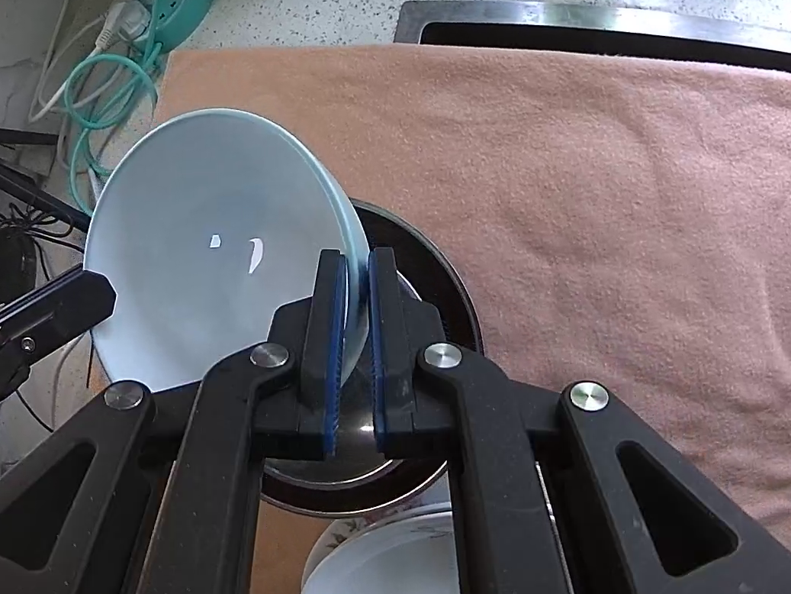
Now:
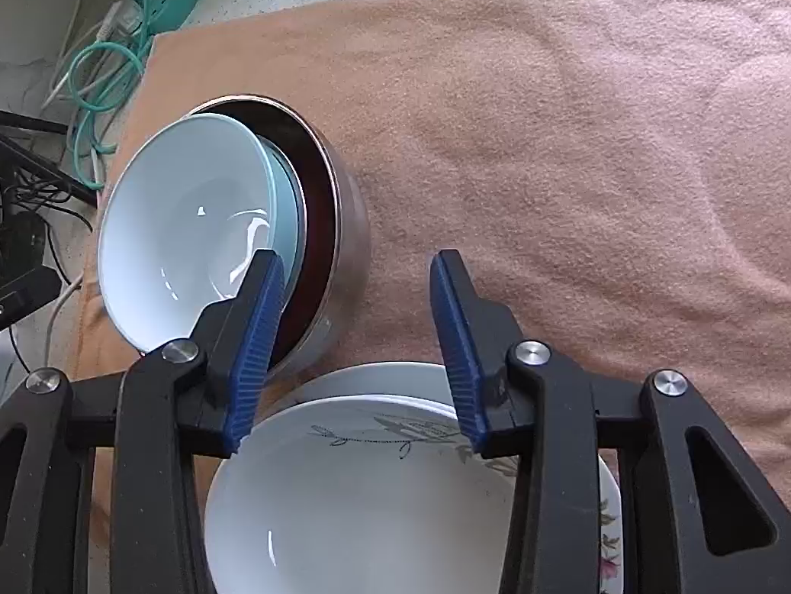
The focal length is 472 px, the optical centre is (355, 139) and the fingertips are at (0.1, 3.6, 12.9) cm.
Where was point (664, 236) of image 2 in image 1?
[732, 342]
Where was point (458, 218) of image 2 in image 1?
[551, 319]
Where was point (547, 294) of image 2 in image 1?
[630, 393]
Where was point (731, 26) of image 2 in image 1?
out of view
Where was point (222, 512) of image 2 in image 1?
out of view
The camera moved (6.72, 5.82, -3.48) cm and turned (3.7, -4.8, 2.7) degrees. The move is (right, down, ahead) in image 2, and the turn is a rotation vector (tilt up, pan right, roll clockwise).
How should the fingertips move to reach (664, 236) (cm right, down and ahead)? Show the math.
Match in image 1: (732, 342)
Lens distortion: too large to triangulate
Estimated depth ≈ 17.3 cm
Right of the camera ≈ 13.7 cm
Down from the camera ≈ 4.3 cm
Offset = (right, down, depth) − fingertips = (13.7, 4.3, 17.3) − (0.1, 3.6, 12.9) = (13.6, 0.7, 4.4) cm
Between the fingers? no
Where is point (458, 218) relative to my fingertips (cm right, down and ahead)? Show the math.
Match in image 1: (551, 319)
Lens distortion: too large to triangulate
Estimated depth ≈ 22.7 cm
Right of the camera ≈ 5.1 cm
Down from the camera ≈ 3.9 cm
Offset = (right, down, depth) − fingertips = (5.1, 3.9, 22.7) − (0.1, 3.6, 12.9) = (5.0, 0.3, 9.8) cm
Between the fingers? no
